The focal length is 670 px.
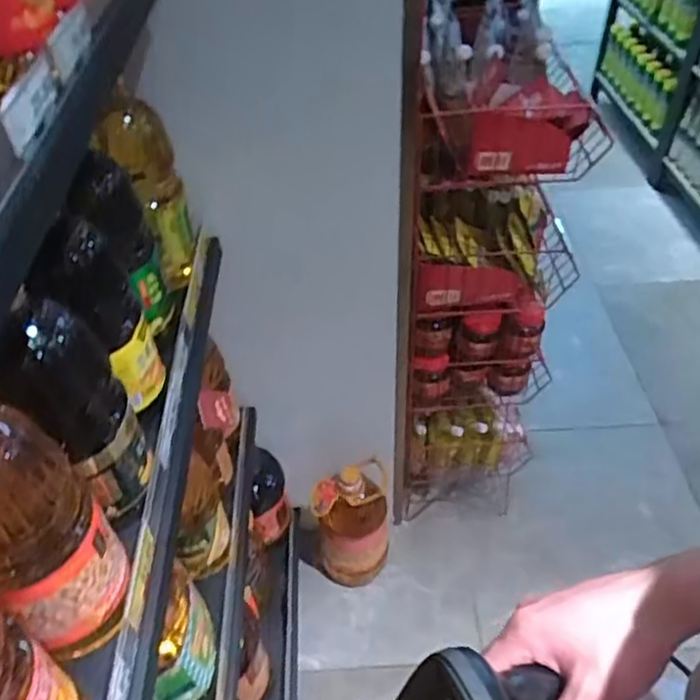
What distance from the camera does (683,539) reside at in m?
1.569

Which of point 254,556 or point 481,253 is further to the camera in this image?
point 254,556

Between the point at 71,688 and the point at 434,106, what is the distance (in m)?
0.829

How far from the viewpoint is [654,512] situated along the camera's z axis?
1.599 meters

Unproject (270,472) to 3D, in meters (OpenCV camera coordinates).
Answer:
(-0.155, 0.236, 1.290)

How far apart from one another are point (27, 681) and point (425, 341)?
89.8 cm

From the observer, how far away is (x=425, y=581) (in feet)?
5.211

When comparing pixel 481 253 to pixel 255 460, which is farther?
pixel 255 460

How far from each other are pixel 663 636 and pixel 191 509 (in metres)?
0.704

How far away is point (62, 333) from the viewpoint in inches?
20.49

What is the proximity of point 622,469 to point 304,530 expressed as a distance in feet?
2.650

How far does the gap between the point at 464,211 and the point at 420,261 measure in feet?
0.427

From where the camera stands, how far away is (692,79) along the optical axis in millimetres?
1998

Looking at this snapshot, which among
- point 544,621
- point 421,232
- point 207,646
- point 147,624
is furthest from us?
point 421,232

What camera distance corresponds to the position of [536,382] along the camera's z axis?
1.342 meters

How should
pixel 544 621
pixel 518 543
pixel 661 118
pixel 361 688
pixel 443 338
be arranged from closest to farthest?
pixel 544 621 < pixel 443 338 < pixel 361 688 < pixel 518 543 < pixel 661 118

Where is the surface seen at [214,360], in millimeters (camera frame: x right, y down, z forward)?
(-211, 16, 1036)

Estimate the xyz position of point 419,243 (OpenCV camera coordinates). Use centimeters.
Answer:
(11.3, -17.5, 109.3)

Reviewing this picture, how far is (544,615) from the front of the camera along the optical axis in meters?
0.385

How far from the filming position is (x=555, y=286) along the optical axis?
1.162 m

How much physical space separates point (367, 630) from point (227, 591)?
2.056 ft

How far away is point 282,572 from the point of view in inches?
55.14
